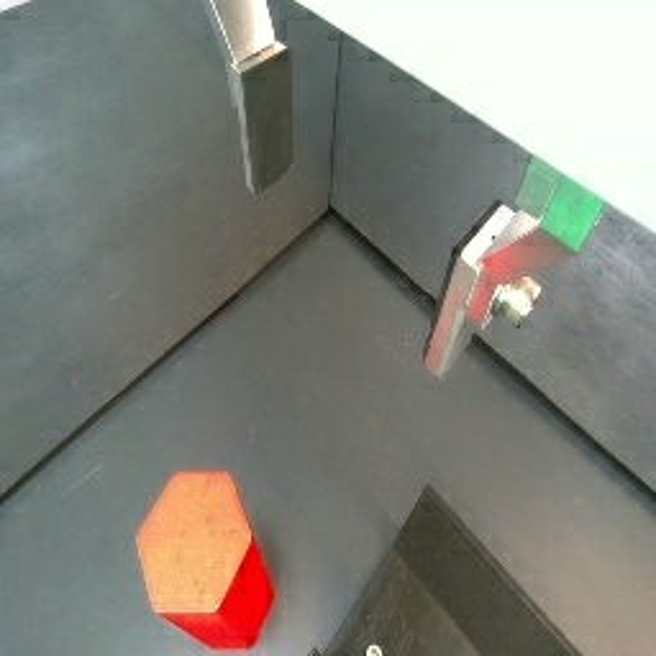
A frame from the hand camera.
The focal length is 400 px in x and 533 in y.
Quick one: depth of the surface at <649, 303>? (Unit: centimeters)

26.2 cm.

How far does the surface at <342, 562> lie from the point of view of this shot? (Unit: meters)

0.265 m.

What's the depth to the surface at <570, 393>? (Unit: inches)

11.8 in.

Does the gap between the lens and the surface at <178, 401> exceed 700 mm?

No.

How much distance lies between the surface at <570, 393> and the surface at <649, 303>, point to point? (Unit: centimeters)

6.8 cm.

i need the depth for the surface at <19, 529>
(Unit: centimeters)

27.6 cm.

